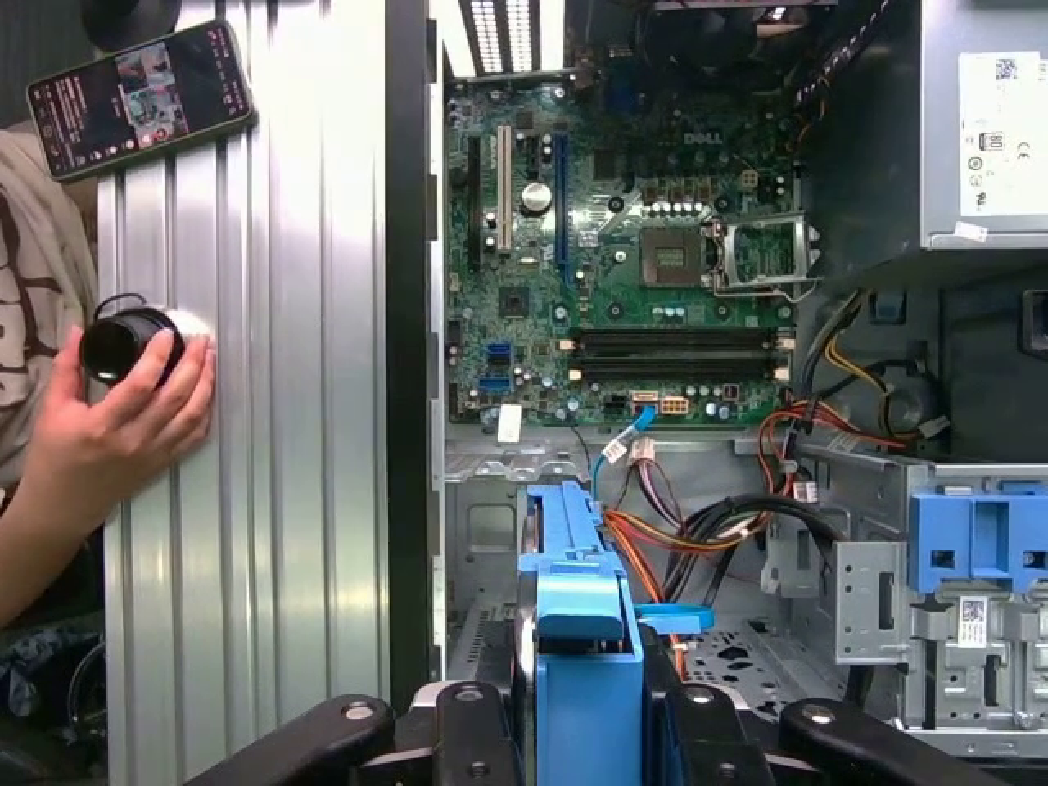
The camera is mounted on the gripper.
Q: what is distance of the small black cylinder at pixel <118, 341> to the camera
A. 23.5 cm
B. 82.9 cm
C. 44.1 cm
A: C.
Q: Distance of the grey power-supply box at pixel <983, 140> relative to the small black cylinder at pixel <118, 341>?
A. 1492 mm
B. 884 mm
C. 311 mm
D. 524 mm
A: D.
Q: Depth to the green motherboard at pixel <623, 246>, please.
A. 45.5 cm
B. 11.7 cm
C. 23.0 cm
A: A.
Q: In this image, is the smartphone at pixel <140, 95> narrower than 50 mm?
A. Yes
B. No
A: B.
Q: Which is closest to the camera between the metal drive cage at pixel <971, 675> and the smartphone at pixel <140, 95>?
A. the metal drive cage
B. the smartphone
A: A.
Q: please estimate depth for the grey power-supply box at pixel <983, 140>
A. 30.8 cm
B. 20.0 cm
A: A.
